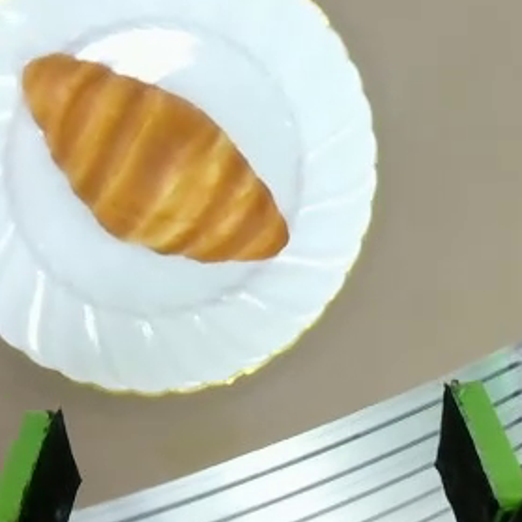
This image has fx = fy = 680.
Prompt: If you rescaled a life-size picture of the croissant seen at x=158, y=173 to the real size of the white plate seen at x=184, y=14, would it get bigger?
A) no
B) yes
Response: B) yes

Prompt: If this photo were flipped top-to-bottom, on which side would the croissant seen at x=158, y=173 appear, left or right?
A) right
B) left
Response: B) left

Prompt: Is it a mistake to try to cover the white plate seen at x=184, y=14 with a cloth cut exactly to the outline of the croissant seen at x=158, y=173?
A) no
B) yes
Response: B) yes

